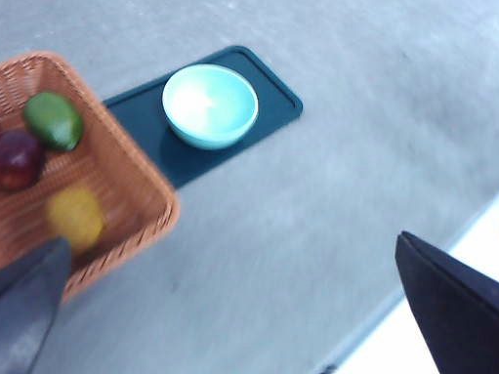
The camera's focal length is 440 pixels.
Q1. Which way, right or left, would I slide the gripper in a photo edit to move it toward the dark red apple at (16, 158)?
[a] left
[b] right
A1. [a] left

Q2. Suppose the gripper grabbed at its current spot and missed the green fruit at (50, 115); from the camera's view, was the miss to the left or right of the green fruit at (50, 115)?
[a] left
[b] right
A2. [b] right

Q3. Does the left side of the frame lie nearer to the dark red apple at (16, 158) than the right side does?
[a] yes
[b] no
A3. [a] yes

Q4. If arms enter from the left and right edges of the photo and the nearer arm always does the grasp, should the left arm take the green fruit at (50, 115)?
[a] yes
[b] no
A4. [a] yes

